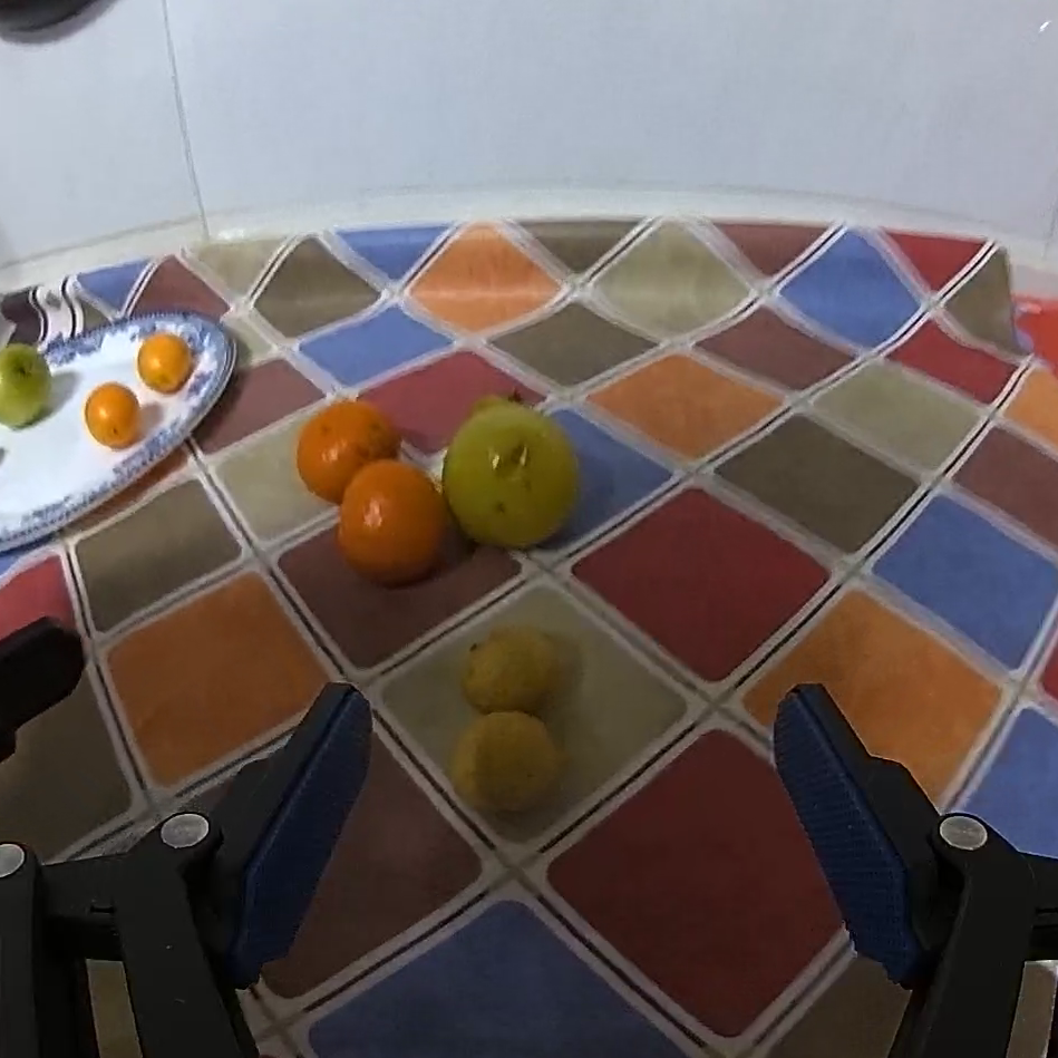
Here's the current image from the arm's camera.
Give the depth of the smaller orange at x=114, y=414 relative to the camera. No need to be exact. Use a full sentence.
Seen from the camera, the smaller orange at x=114, y=414 lies at a depth of 280 mm.

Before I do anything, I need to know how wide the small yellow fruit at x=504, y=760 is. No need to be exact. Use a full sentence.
For the small yellow fruit at x=504, y=760, the width is 27 mm.

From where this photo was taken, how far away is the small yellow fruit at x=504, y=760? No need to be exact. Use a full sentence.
The small yellow fruit at x=504, y=760 has a depth from the camera of 162 mm.

